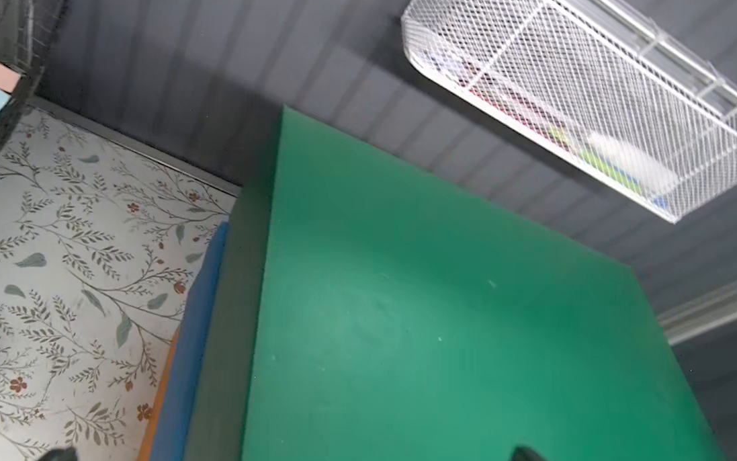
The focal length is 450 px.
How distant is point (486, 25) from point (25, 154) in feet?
1.85

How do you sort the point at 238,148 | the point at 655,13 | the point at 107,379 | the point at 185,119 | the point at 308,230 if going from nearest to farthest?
1. the point at 308,230
2. the point at 107,379
3. the point at 655,13
4. the point at 185,119
5. the point at 238,148

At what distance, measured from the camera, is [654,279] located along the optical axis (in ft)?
3.00

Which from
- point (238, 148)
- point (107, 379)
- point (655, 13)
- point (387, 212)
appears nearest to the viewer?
point (387, 212)

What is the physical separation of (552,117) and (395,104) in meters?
0.19

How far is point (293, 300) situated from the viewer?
214mm

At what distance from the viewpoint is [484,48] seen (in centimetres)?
44.0

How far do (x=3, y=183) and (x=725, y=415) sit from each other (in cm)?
115.9

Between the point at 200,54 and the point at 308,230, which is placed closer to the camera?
the point at 308,230

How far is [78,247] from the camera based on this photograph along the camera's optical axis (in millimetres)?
504

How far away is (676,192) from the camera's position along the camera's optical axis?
595 millimetres

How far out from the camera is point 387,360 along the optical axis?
0.750 feet

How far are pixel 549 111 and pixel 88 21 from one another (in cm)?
57.3

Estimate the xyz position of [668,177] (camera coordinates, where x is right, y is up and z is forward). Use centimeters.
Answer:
(33.7, 6.0, 59.3)

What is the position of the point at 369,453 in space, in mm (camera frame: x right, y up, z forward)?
(-2, -88, 197)

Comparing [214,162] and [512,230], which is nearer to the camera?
[512,230]

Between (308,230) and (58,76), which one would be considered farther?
(58,76)

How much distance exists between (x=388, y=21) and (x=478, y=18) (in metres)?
0.15

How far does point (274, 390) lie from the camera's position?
186 millimetres

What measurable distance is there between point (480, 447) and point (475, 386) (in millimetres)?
29

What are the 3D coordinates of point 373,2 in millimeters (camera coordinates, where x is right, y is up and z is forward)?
(2, 250, 530)

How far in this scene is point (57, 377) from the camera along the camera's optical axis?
426 mm

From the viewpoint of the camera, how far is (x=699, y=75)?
1.910ft
